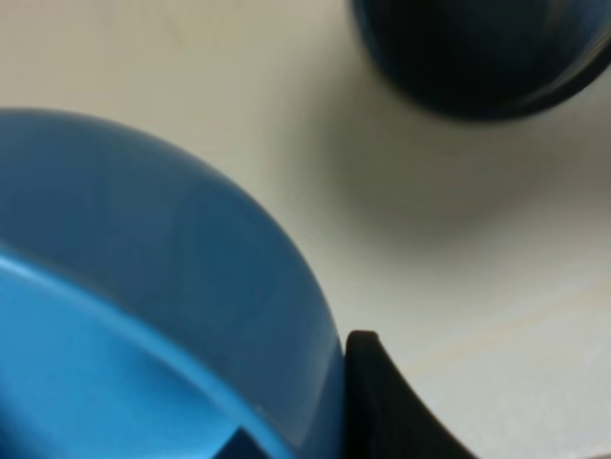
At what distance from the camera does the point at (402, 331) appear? About 30.4 centimetres.
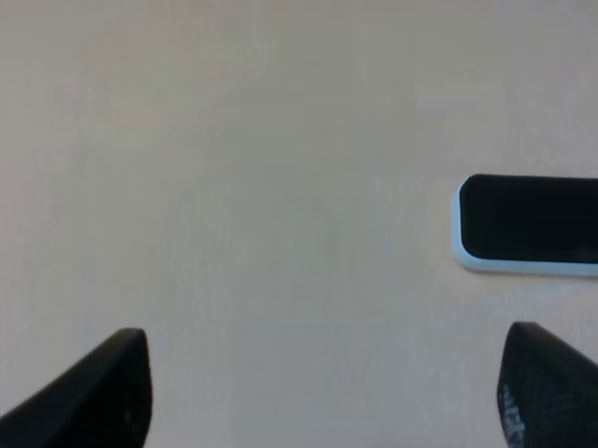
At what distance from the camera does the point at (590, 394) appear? About 7.9 centimetres.
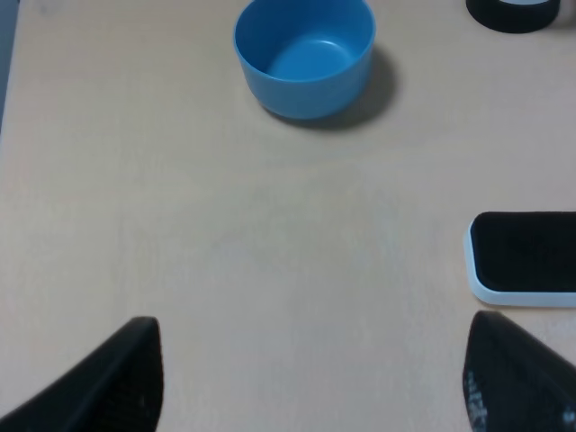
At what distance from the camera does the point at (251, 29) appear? About 46.4 centimetres.
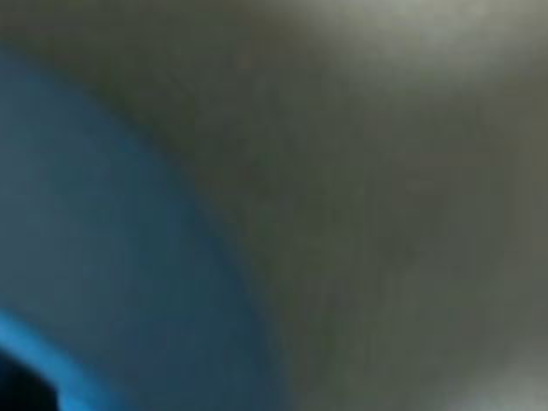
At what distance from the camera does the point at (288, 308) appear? About 14.7 centimetres.
